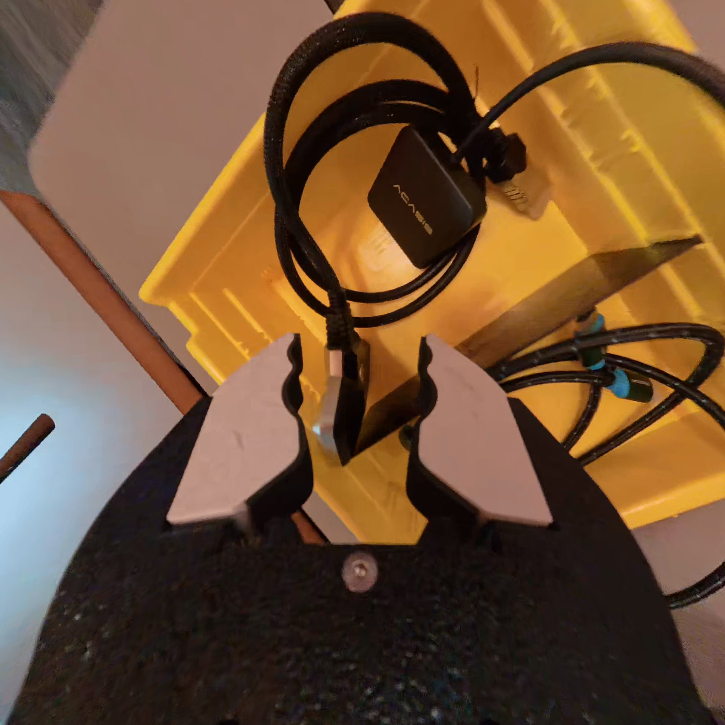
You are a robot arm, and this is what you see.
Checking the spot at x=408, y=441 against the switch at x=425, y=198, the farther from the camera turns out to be the spot at x=408, y=441.
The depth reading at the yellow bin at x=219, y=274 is 18.4 cm.
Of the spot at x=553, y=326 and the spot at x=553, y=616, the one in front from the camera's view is the spot at x=553, y=616.
